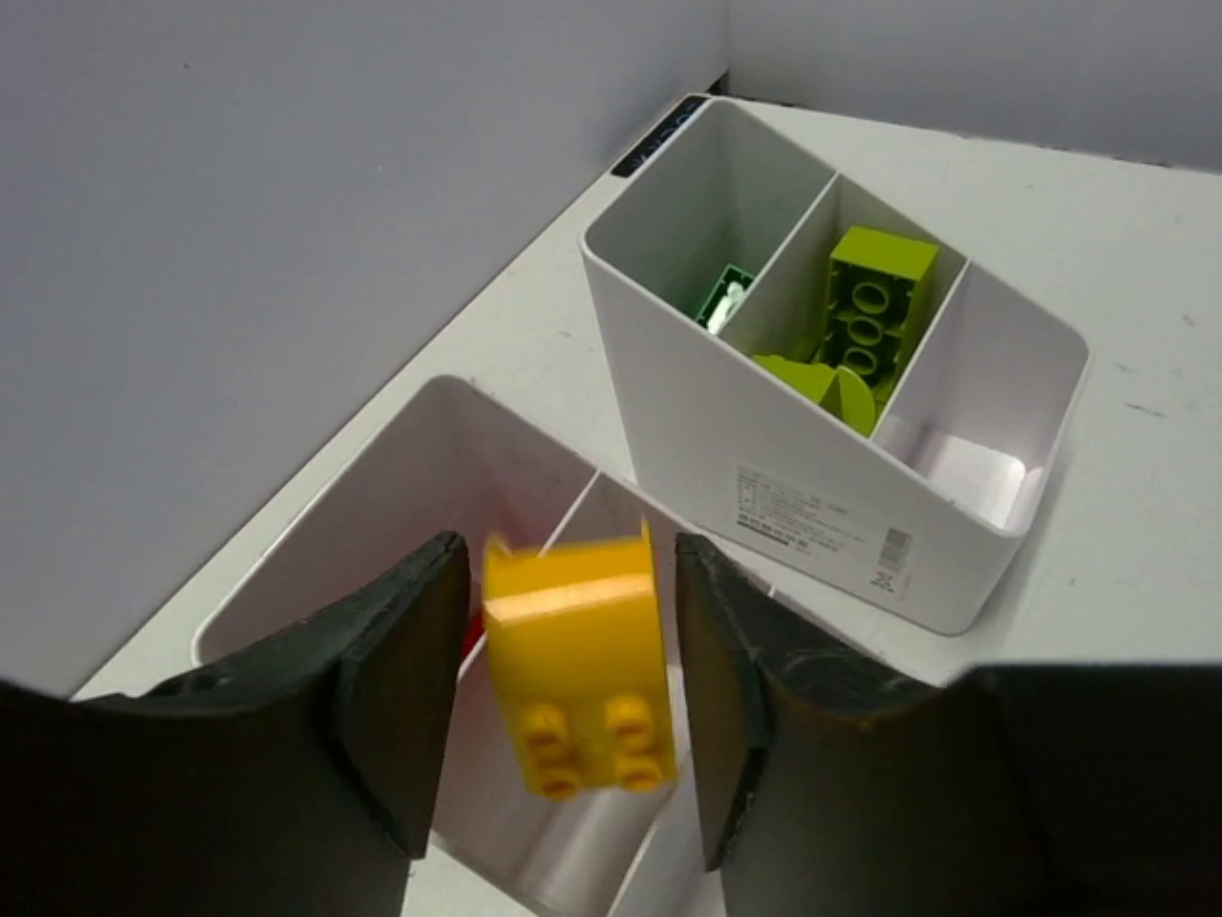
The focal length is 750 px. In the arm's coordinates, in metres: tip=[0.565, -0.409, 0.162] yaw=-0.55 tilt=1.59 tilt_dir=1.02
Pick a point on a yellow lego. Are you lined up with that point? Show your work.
Yellow lego: at (569, 612)
Where the gripper would land if lowered straight down: (569, 550)
Error right in the image ~ 0.003 m
Error up in the image ~ -0.020 m
Image right, in the arm's axes = (cos(yaw), sin(yaw)) = (cos(-0.55), sin(-0.55)) = (0.853, -0.523)
Image up, in the arm's axes = (-sin(yaw), cos(yaw)) = (0.523, 0.853)
Move = error right * image right + error up * image up = 0.003 * (0.853, -0.523) + (-0.020) * (0.523, 0.853) = (-0.008, -0.019) m
New position = tip + move = (0.565, -0.409) + (-0.008, -0.019) = (0.557, -0.428) m
Length of the move = sqrt((-0.008)**2 + (-0.019)**2) = 0.021 m
Lined up (within 0.02 m)? 0.021 >= 0.02, so no
